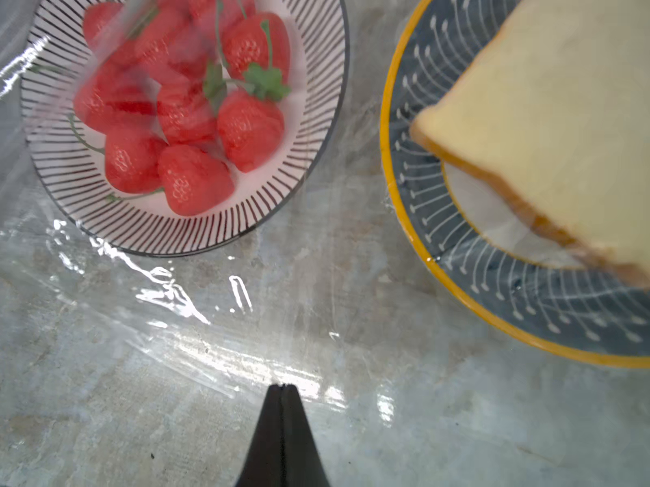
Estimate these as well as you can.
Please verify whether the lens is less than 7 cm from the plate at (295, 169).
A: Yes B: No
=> B
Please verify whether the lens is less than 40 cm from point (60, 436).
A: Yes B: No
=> A
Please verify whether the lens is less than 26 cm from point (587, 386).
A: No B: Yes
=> B
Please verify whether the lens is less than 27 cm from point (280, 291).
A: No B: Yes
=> B
